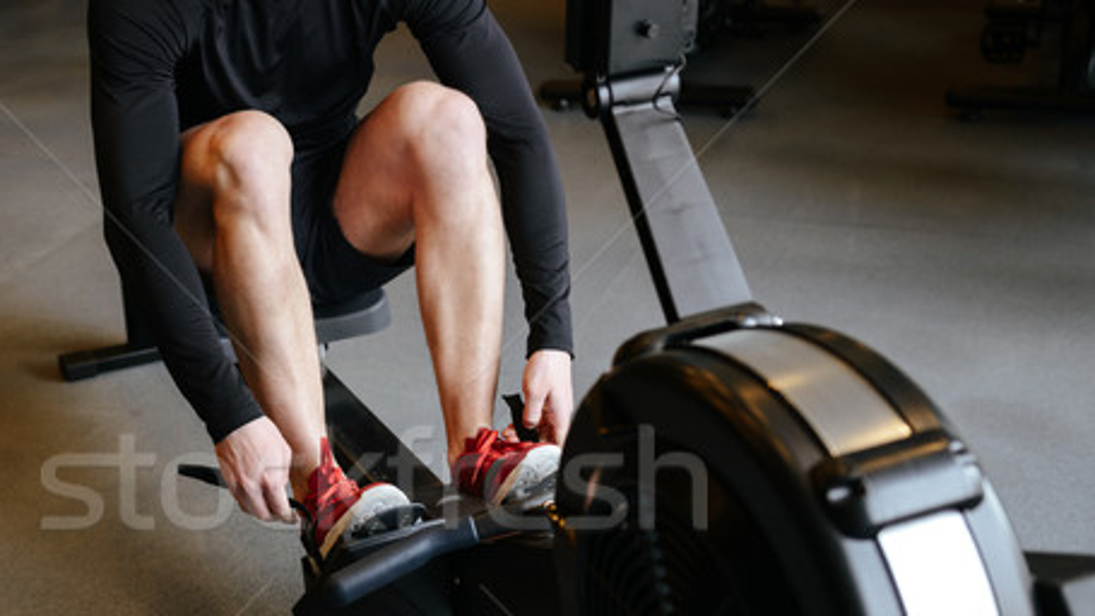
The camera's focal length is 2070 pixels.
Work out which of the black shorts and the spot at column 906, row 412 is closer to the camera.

The spot at column 906, row 412.

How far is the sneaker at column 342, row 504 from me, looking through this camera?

2.45 m.

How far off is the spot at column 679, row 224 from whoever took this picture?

2.53 m.

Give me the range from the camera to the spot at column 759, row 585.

1.77 m.

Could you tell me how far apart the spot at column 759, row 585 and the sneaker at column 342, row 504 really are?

0.77 m.

